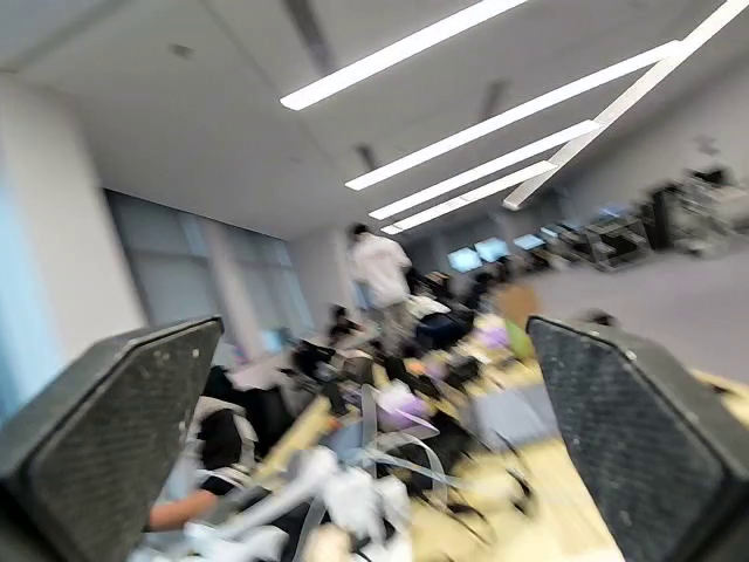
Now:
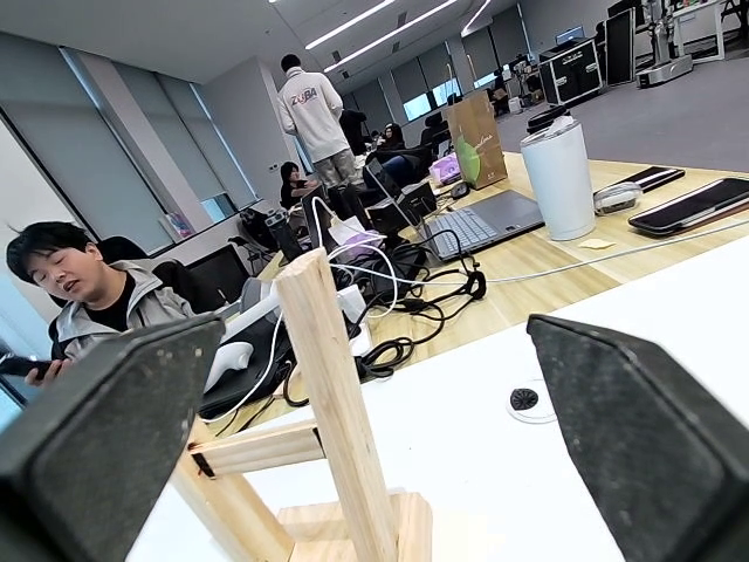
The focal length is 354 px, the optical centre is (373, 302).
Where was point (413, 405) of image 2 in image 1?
out of view
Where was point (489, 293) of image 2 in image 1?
[544, 515]
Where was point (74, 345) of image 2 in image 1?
hidden
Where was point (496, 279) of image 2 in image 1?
[551, 496]
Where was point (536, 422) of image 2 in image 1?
out of view
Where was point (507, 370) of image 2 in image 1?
out of view
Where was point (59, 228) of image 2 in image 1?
hidden
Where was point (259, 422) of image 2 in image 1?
out of view
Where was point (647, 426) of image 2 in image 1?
on the gripper
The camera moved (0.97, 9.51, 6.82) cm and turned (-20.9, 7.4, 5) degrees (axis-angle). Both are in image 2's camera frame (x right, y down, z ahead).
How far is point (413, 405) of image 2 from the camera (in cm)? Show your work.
Same point in image 1: out of view, so can't triangulate
Estimated depth ≈ 40.3 cm
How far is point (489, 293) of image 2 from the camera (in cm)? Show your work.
Same point in image 1: (544, 515)
Lens distortion: small
With the camera's turn undone = (544, 515) rotated by (20.9, -7.4, -5) degrees = (483, 349)
Disparity in y = 349 - 293 = 56 px
Pixels from centre = 349 - 302 = 47 px
Depth = (focal length · move down - pixels from centre · move ahead) / disparity = (354 · 9.51 - 47 · 6.82) / 56 = (3366.54 - 320.54) / 56 = 3046 / 56 = 54.4 cm
